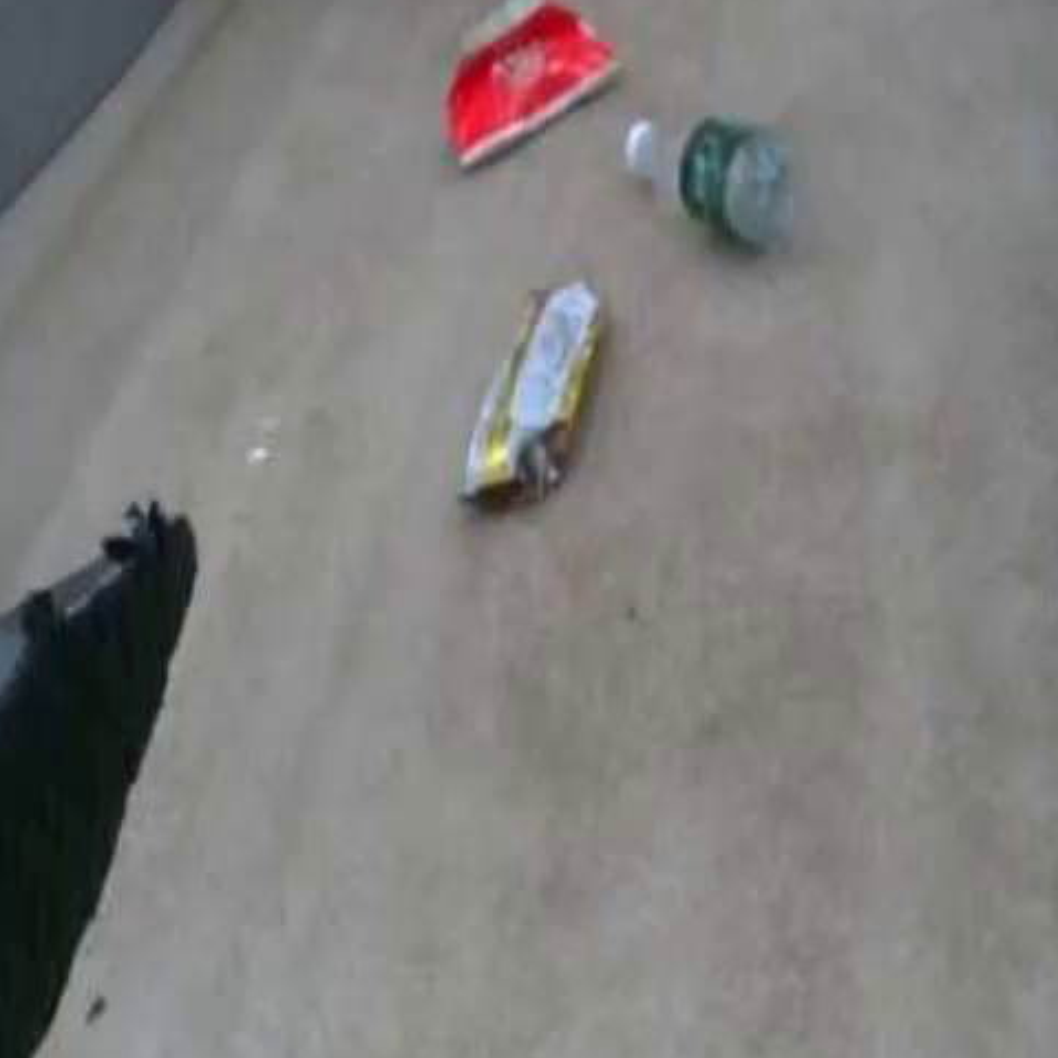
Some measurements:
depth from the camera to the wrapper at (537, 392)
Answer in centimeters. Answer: 71.1 cm or so.
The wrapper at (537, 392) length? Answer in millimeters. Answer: Estimated 158 mm.
